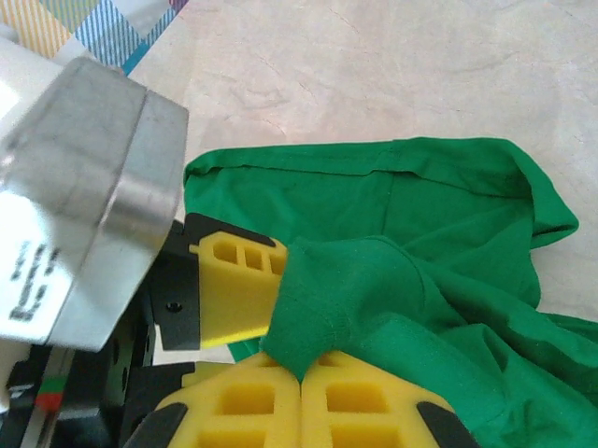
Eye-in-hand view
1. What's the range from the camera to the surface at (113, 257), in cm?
Depth: 6.8 cm.
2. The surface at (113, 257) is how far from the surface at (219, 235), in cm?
Somewhere around 7.1 cm.
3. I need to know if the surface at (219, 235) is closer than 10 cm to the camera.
no
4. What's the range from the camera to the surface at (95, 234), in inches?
2.5 in or so.
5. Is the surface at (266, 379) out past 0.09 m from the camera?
no
